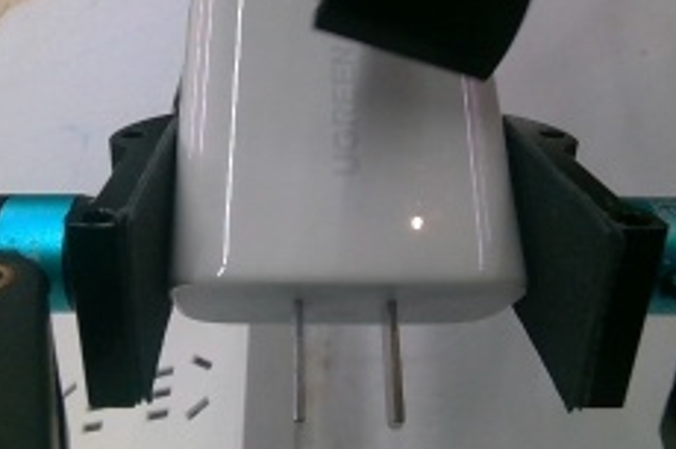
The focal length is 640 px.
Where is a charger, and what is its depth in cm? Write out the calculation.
Position in the image: (345, 221)
Opposite edges: (177, 151), (504, 151)
Apparent size = 504 - 177 = 327 px
True size ≈ 4.8 cm
Depth = focal length * true size / apparent size = 640 * 4.8 / 327 = 9.4 cm
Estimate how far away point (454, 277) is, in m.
0.083
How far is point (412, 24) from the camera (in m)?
0.085
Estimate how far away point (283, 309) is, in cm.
9.1
